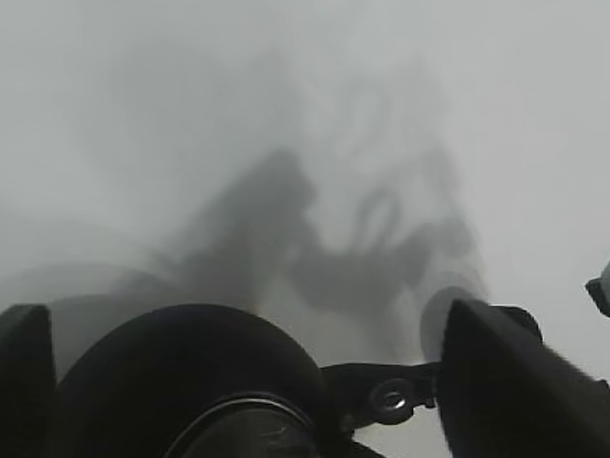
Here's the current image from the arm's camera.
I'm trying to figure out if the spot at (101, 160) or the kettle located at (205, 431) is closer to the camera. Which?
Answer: kettle located at (205, 431)
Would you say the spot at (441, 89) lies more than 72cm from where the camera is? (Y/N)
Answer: N
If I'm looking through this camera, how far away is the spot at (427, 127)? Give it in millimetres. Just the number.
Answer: 449
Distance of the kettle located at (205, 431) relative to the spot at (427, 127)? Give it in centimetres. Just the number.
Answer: 25.9
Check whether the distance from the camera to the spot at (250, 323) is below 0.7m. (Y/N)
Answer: Y
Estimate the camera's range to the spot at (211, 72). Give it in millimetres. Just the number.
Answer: 369
